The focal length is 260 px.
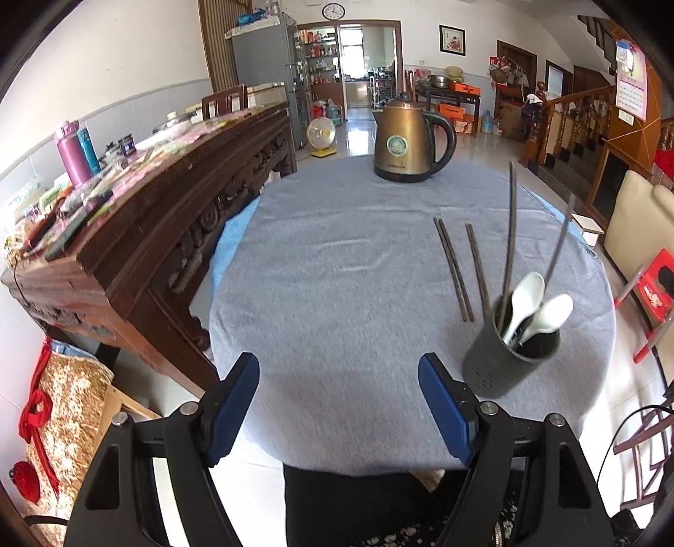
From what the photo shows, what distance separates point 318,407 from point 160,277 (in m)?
0.285

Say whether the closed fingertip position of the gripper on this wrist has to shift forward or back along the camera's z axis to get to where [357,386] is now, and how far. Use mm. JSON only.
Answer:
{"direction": "forward", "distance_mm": 141}

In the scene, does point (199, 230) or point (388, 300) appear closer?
point (388, 300)

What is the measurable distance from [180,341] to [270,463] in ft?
1.939

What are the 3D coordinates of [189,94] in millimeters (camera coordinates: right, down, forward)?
(-1187, -1576, 1385)

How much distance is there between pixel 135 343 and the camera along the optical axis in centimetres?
29.5

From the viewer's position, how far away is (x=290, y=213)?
1.735 ft

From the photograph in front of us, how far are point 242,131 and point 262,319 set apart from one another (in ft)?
1.560

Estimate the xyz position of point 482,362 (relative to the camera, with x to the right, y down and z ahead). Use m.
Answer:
(0.144, 0.073, 0.219)

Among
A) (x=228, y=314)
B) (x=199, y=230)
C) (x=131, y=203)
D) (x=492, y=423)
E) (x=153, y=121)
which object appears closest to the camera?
(x=492, y=423)

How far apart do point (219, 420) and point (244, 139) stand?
664 mm

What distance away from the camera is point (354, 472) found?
0.698 feet

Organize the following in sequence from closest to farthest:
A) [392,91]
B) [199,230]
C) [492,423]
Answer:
[492,423] → [199,230] → [392,91]

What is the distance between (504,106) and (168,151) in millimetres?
5243

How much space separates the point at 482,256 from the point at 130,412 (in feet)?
4.538

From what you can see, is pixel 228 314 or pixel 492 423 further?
pixel 228 314

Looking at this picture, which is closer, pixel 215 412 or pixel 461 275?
pixel 215 412

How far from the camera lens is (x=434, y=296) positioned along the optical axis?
34.7 cm

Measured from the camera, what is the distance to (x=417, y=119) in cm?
49.9

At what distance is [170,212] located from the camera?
0.326 m

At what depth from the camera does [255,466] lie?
0.678 meters

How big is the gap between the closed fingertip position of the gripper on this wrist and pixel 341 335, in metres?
0.189

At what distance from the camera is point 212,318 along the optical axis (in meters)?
0.334

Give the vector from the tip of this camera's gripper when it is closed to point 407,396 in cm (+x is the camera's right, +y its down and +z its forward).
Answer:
(7.8, 8.2, 12.7)

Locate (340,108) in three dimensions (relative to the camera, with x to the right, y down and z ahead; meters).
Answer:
(0.062, -3.028, 3.564)

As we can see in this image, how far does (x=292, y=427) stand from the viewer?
0.245 m

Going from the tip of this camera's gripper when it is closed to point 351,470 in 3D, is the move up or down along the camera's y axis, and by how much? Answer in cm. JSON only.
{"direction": "down", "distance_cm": 14.8}
